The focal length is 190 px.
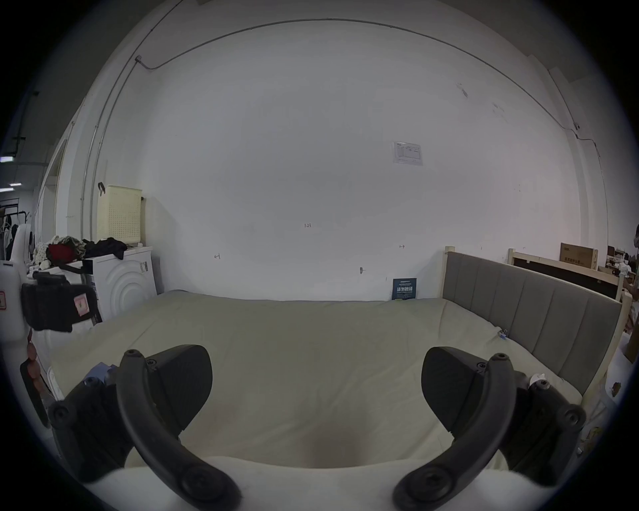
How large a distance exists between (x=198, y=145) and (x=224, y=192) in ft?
1.606

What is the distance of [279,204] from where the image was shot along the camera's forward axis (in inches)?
44.78

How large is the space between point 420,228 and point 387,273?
0.372 m

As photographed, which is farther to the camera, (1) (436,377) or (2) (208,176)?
(2) (208,176)

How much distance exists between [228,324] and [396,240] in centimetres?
107.4

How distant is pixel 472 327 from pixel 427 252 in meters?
0.639

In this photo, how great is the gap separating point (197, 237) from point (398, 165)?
4.855ft

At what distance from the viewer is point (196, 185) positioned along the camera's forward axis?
112.7cm

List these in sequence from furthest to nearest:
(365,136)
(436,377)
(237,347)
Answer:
(365,136)
(237,347)
(436,377)

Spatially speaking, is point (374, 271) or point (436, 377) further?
point (374, 271)

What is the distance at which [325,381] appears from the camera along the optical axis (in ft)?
1.545

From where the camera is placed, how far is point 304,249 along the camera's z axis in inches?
46.05

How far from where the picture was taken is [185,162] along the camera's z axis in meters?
1.102

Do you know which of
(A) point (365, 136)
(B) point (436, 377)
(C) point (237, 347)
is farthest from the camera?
(A) point (365, 136)

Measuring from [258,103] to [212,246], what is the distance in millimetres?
1092

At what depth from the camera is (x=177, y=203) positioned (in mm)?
1148

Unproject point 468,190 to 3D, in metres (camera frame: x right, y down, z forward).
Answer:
(1.122, -0.491, 1.079)

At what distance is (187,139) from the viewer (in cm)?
107.2

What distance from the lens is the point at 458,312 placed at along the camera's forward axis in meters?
0.780

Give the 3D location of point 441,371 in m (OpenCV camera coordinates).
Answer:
(0.057, 0.054, 0.066)

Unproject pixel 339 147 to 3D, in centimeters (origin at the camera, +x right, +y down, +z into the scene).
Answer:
(13.0, -69.3, 107.8)

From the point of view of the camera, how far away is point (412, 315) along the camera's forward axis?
0.863 meters

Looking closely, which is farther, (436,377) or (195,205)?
(195,205)
